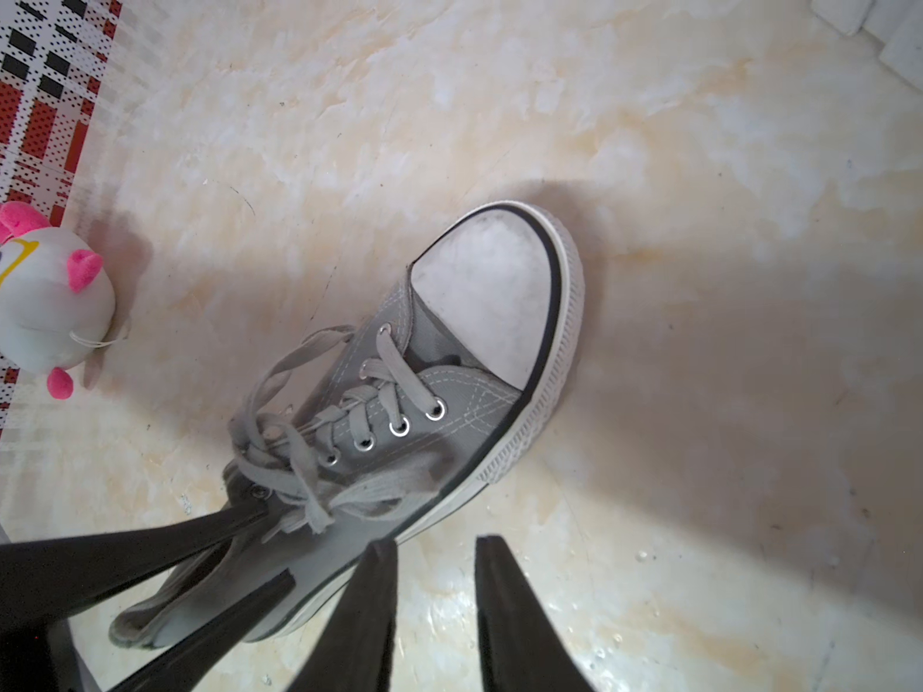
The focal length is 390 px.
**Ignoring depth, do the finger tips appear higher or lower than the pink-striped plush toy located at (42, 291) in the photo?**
lower

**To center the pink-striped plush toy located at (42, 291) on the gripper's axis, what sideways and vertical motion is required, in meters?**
0.333 m to the left; 0.023 m down

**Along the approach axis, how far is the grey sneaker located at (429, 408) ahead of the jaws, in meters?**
about 0.067 m

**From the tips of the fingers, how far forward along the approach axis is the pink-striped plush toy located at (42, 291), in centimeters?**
about 25.3 cm

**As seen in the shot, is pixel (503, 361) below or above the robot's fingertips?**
above

